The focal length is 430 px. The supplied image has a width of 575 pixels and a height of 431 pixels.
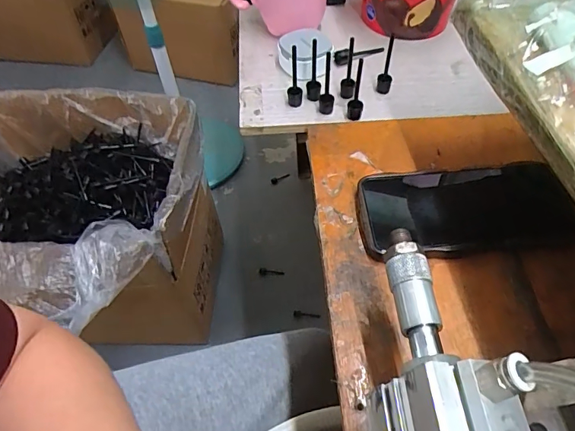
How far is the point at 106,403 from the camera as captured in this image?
9.70 inches

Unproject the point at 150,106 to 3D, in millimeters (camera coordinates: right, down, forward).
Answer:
(-266, -214, 869)

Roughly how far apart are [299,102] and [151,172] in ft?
1.761

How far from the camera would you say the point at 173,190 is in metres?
0.718

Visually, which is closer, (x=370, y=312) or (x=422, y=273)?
(x=422, y=273)

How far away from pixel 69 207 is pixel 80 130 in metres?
0.189

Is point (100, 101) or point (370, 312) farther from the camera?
point (100, 101)

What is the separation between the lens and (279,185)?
4.301 feet

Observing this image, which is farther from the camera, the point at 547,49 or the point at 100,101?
the point at 100,101

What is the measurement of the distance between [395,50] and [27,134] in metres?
0.823

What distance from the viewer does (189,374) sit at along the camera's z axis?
436mm

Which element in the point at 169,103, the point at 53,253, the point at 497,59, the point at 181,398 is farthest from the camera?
the point at 169,103

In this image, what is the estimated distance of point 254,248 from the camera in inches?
46.72

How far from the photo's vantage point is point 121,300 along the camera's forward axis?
0.789 metres

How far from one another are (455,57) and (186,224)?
474 millimetres

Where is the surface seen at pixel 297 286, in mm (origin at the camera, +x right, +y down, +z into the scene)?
(28, 182, 1106)

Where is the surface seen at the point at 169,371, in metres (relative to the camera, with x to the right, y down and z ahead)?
(-0.116, 0.154, 0.442)

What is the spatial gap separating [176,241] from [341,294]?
45.7 centimetres

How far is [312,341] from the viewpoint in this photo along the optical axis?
0.492 m

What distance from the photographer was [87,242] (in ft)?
2.128

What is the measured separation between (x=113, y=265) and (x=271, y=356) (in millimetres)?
291

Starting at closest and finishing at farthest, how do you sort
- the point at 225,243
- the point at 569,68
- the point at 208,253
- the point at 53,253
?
1. the point at 569,68
2. the point at 53,253
3. the point at 208,253
4. the point at 225,243

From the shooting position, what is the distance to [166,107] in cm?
85.2
